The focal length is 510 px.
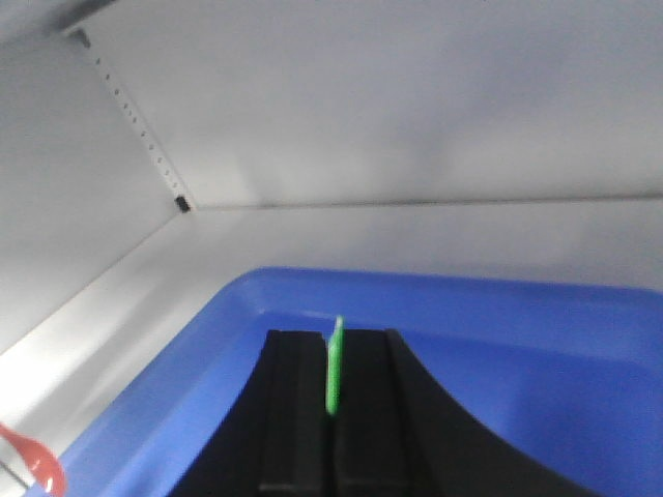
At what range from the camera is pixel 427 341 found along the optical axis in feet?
1.05

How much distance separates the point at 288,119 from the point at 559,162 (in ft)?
0.87

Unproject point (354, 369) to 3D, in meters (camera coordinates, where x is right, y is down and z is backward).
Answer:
(0.004, 0.026, -0.097)

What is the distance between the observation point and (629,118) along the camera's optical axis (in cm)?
34.6

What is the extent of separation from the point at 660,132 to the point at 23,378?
57.0cm

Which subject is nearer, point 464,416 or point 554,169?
point 464,416

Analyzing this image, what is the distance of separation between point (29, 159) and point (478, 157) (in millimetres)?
481

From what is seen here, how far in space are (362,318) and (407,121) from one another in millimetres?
185

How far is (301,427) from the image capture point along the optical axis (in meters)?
0.08

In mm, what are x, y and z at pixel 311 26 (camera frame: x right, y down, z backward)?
(-17, -176, -442)

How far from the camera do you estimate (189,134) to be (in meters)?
0.64

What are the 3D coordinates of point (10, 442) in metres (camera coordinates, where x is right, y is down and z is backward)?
(-0.255, 0.168, -0.408)

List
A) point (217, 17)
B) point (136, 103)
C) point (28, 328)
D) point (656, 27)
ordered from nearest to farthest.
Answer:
point (656, 27)
point (217, 17)
point (28, 328)
point (136, 103)

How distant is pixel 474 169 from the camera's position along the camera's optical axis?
1.441 ft

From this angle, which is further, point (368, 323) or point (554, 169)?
point (554, 169)

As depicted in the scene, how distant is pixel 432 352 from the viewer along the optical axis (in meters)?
0.31

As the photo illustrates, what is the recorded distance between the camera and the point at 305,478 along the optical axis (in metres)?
0.07

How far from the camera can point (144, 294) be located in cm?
53.9

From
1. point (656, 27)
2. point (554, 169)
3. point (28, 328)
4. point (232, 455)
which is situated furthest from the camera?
point (28, 328)

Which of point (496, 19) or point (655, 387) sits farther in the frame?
point (496, 19)

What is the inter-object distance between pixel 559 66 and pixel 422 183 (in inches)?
6.41

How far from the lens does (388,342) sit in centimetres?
10.3
